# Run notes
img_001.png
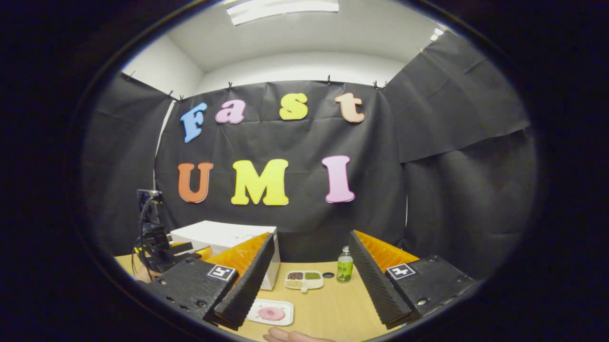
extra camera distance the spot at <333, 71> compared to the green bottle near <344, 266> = 66.1 centimetres.
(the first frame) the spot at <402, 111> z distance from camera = 74.8 centimetres.
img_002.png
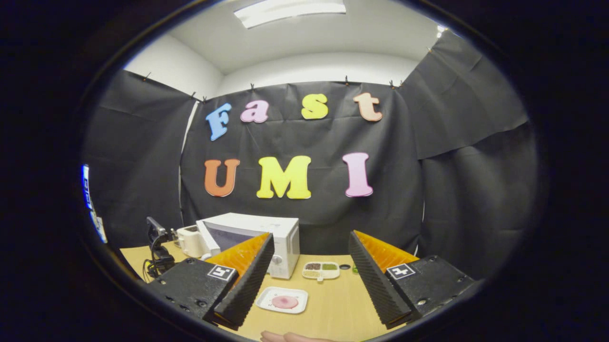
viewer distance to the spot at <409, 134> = 80.3 centimetres.
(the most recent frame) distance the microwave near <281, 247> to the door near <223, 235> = 30.5 centimetres.
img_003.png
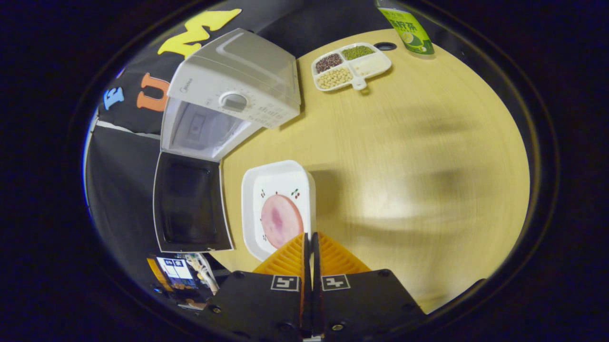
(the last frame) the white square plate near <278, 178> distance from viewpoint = 21.2 centimetres.
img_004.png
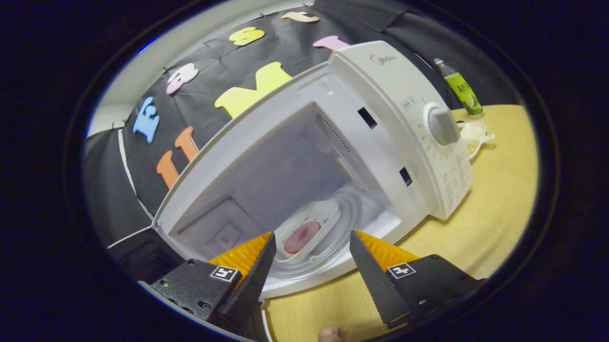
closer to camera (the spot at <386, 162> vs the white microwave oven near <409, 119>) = The white microwave oven near <409, 119>.
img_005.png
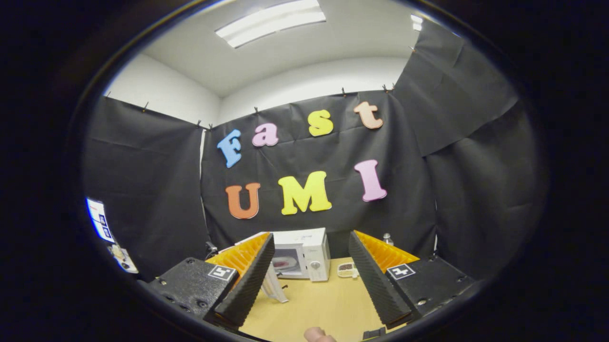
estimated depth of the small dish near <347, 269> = 60.9 centimetres.
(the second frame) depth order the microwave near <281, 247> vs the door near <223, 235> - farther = The door.
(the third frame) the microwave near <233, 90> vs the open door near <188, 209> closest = The microwave.
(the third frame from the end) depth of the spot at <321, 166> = 23.4 centimetres.
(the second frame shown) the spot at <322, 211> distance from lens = 83.8 centimetres.
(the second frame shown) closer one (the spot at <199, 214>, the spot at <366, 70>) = The spot at <199, 214>.
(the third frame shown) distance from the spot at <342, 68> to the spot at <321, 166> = 22.2 centimetres.
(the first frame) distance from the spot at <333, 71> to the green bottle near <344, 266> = 164.7 centimetres.
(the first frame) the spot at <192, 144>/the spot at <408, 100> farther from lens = The spot at <192, 144>.
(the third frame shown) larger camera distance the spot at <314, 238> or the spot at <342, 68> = The spot at <342, 68>.
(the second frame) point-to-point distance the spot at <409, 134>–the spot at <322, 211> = 79.8 centimetres.
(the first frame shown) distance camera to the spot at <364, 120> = 86.8 centimetres.
